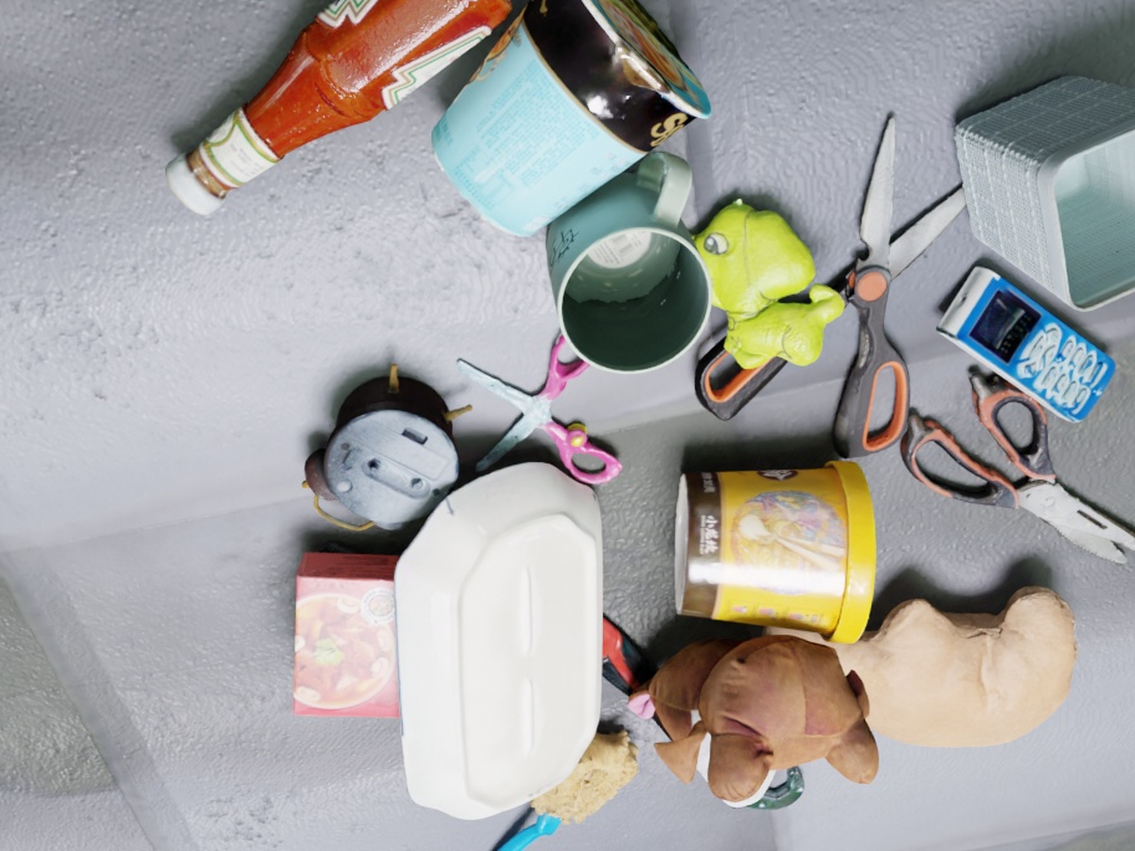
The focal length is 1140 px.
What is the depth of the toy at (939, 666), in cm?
83.7
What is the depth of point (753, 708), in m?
0.702
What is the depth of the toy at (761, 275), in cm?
67.3
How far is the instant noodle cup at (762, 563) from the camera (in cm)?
74.7
